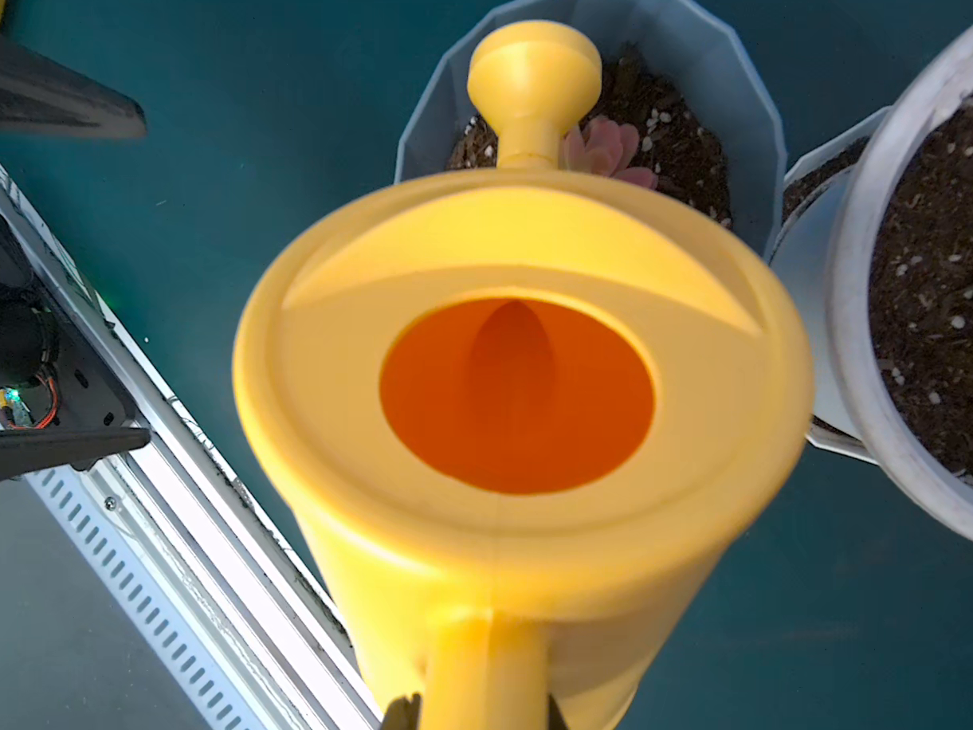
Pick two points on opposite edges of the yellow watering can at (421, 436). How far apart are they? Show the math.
Actual size ≈ 7.4 cm
Edge pixels: (238, 330), (693, 594)
Size in the image = √((693 − 238)² + (594 − 330)²) = 526 px
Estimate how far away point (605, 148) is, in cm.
21.2
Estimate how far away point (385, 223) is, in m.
0.094
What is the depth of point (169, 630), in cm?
41.4
